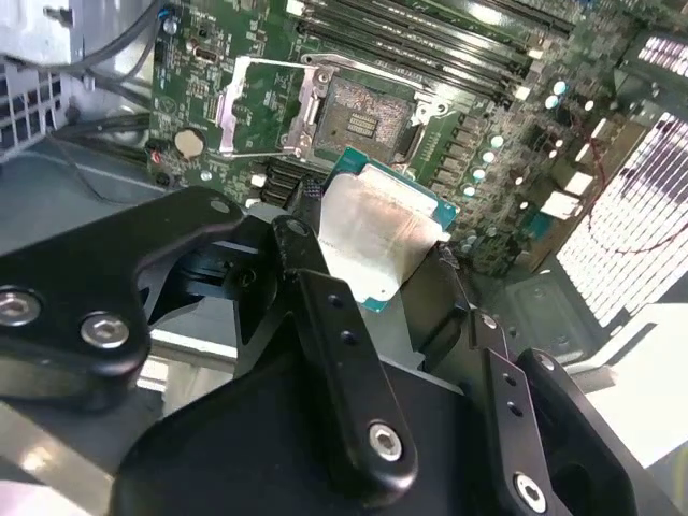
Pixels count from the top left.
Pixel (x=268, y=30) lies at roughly 26.4 cm from the camera.
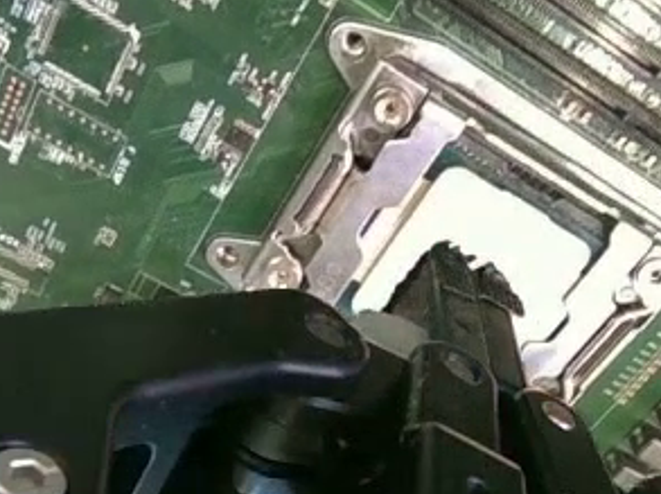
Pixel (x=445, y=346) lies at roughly 12.3 cm from the camera.
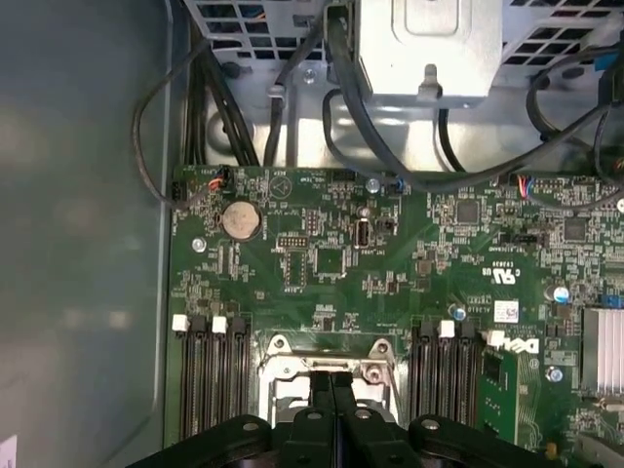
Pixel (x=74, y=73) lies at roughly 13.2 cm from the camera.
